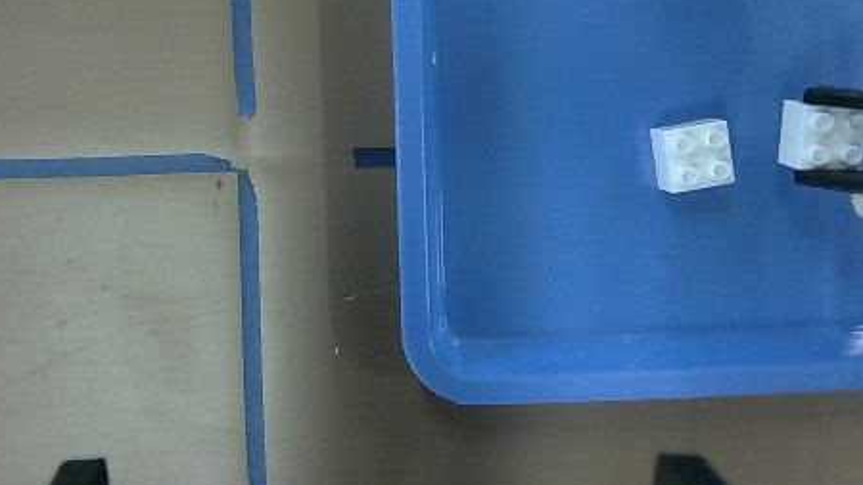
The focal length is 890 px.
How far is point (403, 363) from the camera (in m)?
0.476
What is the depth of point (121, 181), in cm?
47.0
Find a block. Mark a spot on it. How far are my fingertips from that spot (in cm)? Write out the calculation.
Where the fingertips would meet: at (386, 465), depth ≈ 16.0 cm
Block: at (693, 161), depth ≈ 44.6 cm
Forward = object depth − fingertip depth = 44.6 − 16.0 = 28.6 cm
Right of the fingertips ≈ 17.5 cm
Down from the fingertips ≈ -4.9 cm
Total distance = √(forward² + right² + down²) = √(28.6² + 17.5² + (-4.9)²) = 33.9 cm
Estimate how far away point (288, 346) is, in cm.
47.6
